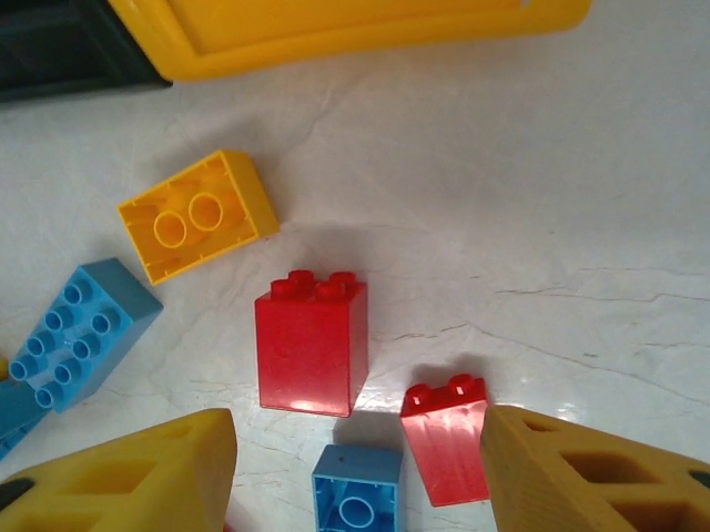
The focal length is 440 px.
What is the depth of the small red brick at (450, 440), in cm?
15.7
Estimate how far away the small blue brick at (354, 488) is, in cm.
16.3
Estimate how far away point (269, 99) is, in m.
0.159
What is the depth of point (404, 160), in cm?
15.2
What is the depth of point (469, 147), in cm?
14.7
